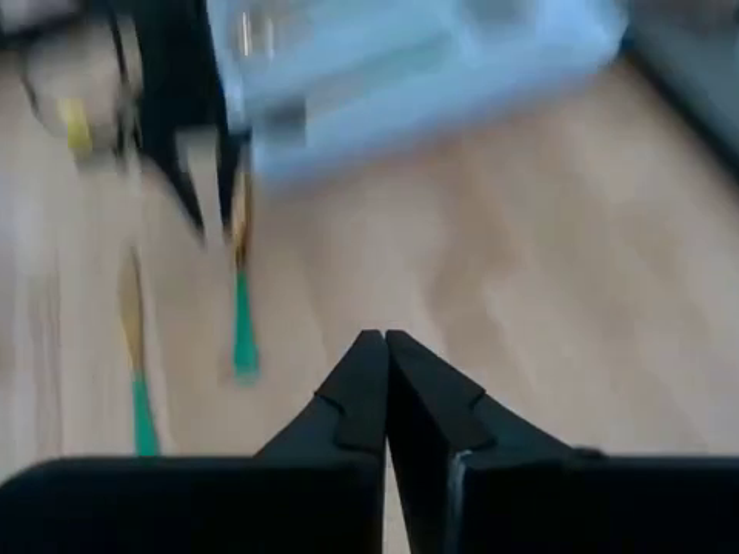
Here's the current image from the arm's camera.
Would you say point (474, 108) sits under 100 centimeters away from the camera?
yes

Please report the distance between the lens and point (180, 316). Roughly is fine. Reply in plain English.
From where the picture was taken, point (180, 316) is about 45 centimeters away.

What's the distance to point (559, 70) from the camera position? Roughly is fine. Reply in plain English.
Measured from the camera, point (559, 70) is 50 centimeters away.

